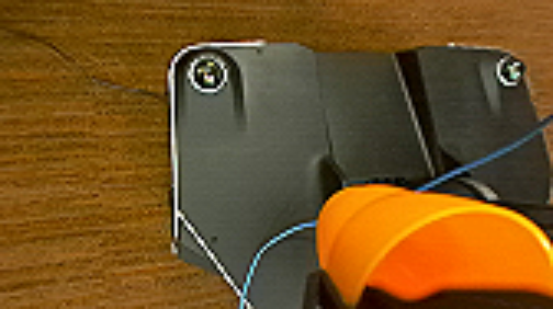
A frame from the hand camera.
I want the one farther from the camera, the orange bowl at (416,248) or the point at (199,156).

The point at (199,156) is the more distant one.

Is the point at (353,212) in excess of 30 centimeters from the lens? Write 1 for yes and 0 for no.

0

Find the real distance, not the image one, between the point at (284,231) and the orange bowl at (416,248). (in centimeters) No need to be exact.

About 26 centimeters.

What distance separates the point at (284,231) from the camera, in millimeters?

It's 411 millimeters away.

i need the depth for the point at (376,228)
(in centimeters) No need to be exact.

It's 12 centimeters away.

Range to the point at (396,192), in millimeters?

Roughly 152 millimeters.

